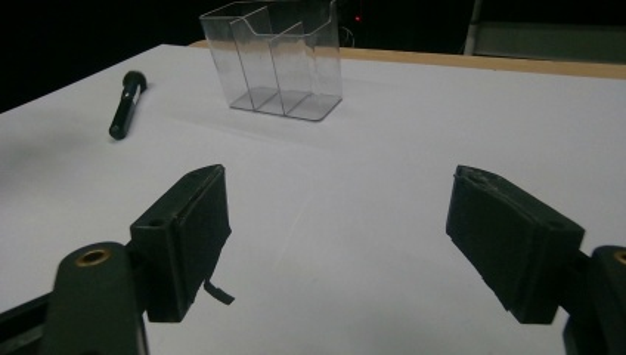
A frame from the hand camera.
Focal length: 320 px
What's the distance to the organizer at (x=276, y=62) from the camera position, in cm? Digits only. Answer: 30.2
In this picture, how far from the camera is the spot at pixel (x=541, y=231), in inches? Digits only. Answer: 2.6
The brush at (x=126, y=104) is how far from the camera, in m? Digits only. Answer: 0.394
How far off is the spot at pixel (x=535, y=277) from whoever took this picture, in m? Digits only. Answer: 0.069
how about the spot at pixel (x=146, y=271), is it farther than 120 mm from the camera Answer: no
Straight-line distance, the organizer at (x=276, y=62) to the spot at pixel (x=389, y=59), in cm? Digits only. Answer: 24.5
